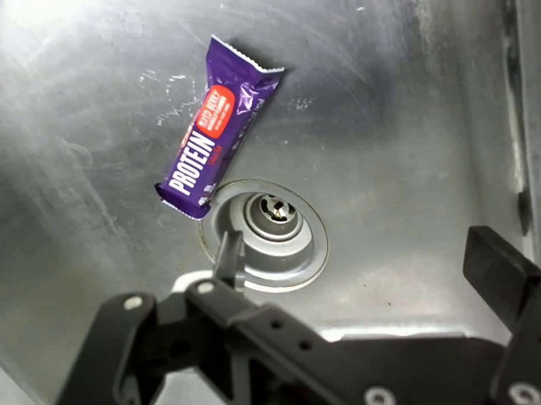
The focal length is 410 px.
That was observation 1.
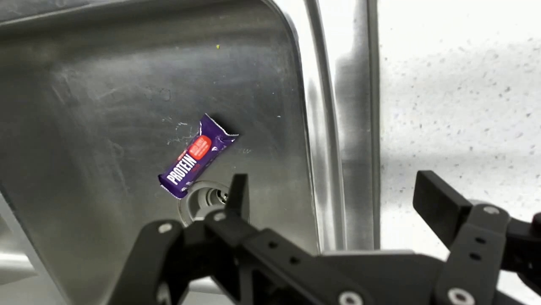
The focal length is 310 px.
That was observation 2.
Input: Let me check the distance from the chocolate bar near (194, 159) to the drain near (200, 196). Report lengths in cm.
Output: 10.6 centimetres
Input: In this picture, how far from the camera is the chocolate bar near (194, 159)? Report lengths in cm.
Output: 40.2 centimetres
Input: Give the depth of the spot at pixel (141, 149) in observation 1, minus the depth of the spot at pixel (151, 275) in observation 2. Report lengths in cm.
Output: 24.6 centimetres
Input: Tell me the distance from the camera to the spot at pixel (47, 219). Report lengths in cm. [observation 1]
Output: 37.1 centimetres
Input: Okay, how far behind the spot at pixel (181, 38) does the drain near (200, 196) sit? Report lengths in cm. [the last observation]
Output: 13.5 centimetres
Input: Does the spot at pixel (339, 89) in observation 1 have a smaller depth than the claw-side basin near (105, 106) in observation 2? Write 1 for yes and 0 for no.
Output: 1
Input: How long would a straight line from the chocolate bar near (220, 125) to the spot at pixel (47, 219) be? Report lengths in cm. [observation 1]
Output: 20.1 centimetres
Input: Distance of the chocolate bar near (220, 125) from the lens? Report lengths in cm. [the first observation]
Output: 27.9 centimetres
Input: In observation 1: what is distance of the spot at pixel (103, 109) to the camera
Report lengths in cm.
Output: 31.8 centimetres
